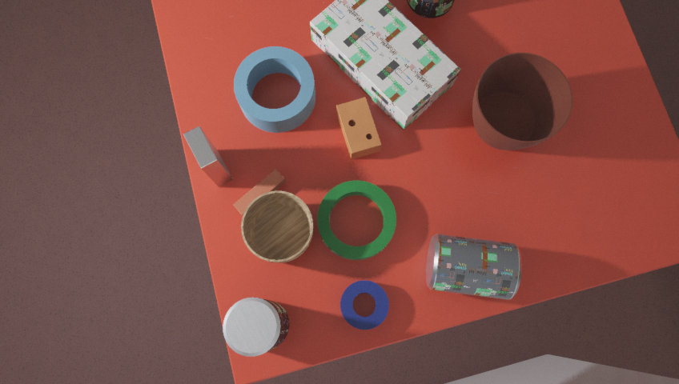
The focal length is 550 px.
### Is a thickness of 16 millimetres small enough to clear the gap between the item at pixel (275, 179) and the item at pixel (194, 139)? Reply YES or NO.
YES.

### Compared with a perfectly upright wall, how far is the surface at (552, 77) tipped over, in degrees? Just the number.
6

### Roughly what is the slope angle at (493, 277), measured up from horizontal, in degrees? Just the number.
22

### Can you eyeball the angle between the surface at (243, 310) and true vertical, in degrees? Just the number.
90

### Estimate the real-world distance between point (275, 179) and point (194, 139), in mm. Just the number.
130

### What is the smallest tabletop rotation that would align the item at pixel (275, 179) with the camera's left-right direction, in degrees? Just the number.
42

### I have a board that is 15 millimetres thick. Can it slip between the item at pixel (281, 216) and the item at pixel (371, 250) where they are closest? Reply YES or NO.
NO.

